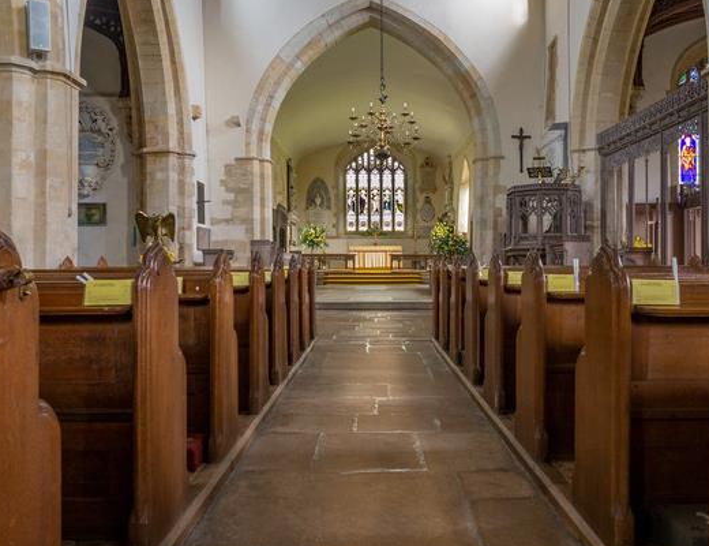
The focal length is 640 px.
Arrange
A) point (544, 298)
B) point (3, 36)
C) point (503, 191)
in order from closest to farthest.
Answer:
point (544, 298) < point (3, 36) < point (503, 191)

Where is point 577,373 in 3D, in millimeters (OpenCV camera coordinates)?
(791, 356, 2238)

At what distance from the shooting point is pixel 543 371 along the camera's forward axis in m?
2.67

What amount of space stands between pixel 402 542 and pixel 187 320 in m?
1.42

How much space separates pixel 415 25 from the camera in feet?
39.9

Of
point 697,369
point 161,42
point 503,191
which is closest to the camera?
point 697,369

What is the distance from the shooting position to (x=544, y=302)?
105 inches

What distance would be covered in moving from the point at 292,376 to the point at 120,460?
2886 mm

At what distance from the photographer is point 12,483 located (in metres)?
1.34

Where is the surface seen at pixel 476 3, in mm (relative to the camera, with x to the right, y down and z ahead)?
(2315, -5097, 12169)

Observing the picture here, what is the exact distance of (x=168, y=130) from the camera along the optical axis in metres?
10.5

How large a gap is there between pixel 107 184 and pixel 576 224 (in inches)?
309

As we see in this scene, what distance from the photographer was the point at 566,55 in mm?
10953

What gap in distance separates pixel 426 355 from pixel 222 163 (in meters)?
7.63

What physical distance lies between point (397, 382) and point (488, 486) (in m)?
2.14

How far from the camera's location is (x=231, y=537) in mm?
2073

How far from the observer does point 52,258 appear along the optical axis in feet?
20.1

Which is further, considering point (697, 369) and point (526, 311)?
point (526, 311)

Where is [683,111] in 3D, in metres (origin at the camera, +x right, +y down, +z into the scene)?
(3.86, -1.89, 7.45)

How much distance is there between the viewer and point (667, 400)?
1958 mm

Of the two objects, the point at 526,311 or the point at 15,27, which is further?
the point at 15,27

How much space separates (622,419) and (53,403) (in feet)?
5.78

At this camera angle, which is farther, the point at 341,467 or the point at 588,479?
the point at 341,467
